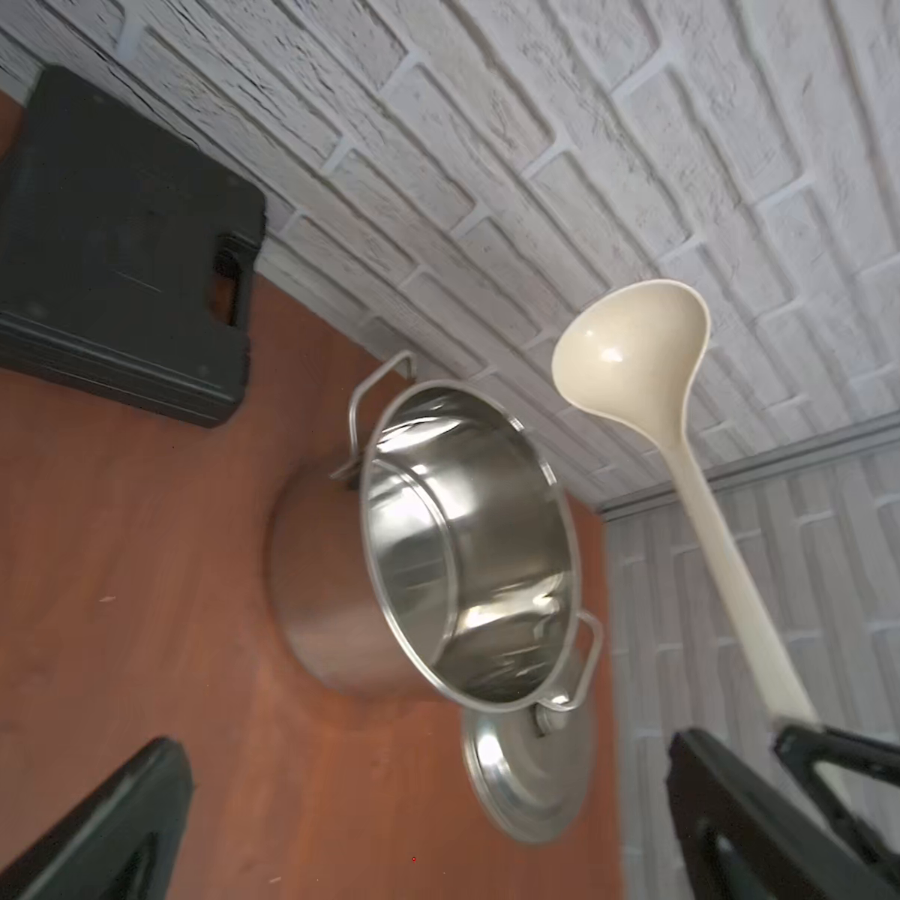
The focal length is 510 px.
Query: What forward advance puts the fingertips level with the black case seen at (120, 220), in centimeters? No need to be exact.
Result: 37 centimeters
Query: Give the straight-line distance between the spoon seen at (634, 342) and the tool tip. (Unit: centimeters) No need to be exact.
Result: 38 centimeters
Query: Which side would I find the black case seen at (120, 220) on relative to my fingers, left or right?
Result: Left
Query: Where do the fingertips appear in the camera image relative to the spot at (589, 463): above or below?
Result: Below
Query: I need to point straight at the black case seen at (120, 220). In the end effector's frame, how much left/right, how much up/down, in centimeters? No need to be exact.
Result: Left 24 centimeters, up 7 centimeters
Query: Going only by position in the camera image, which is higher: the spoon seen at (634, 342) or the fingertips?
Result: The spoon seen at (634, 342)
